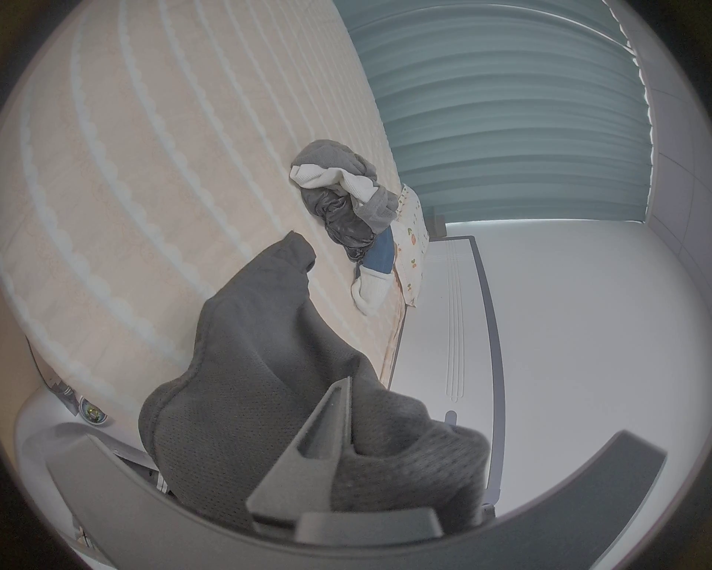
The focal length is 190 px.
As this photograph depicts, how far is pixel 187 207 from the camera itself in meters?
0.17

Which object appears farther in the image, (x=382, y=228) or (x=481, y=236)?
(x=481, y=236)

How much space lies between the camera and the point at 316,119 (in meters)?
0.37

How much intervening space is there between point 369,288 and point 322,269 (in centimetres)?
14.4

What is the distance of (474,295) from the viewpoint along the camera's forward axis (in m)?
0.87

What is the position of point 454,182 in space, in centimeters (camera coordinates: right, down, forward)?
(79.7, -82.6, 133.0)

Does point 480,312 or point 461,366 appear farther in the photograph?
point 480,312

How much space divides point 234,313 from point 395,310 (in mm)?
770

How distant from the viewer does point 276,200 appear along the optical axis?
286mm

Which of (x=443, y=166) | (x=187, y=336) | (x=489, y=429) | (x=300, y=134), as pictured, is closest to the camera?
(x=187, y=336)

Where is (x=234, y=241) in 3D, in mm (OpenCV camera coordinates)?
(-158, -57, 225)

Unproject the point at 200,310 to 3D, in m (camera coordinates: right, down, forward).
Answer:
(-0.175, 0.029, 0.181)

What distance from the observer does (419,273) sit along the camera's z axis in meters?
0.93

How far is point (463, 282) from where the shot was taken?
961 millimetres

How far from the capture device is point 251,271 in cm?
22.6

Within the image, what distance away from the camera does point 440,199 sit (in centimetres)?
148.4

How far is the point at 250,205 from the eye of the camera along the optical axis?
0.24 metres

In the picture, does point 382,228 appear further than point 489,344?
No

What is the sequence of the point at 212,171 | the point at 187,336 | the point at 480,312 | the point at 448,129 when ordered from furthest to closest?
the point at 448,129 → the point at 480,312 → the point at 212,171 → the point at 187,336

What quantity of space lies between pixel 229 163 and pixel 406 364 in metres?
0.82

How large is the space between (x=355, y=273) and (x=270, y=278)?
0.32 m

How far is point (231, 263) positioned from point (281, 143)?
0.782 feet

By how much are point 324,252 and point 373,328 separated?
339mm
